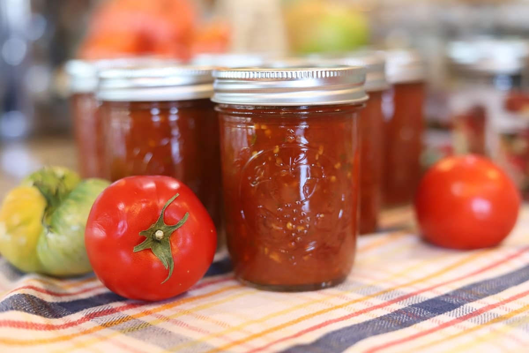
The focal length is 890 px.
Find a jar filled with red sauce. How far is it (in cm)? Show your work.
Location: (290, 172)
Edge pixels: (288, 69), (292, 290)
Size in pixels = √((292 - 288)² + (290 - 69)²) = 221 px
Real size ≈ 10.4 cm
Distance = focal length × real size / size in pixels = 890 × 10.4 / 221 = 41.9 cm
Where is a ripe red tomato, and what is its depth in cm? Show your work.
Location: (149, 238)
Edge pixels: (87, 222), (214, 254)
Size in pixels = √((214 - 87)² + (254 - 222)²) = 131 px
Real size ≈ 6.0 cm
Distance = focal length × real size / size in pixels = 890 × 6.0 / 131 = 40.8 cm
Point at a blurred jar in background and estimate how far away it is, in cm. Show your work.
Location: (163, 126)
Edge pixels: (115, 69), (220, 233)
Size in pixels = √((220 - 115)² + (233 - 69)²) = 195 px
Real size ≈ 10.1 cm
Distance = focal length × real size / size in pixels = 890 × 10.1 / 195 = 46.1 cm
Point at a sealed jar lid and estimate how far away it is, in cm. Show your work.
Location: (290, 85)
Edge pixels: (214, 87), (363, 84)
Size in pixels = √((363 - 214)² + (87 - 84)²) = 149 px
Real size ≈ 6.8 cm
Distance = focal length × real size / size in pixels = 890 × 6.8 / 149 = 40.6 cm
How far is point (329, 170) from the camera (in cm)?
41.5
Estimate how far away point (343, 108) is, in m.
0.415
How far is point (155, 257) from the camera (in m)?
0.403
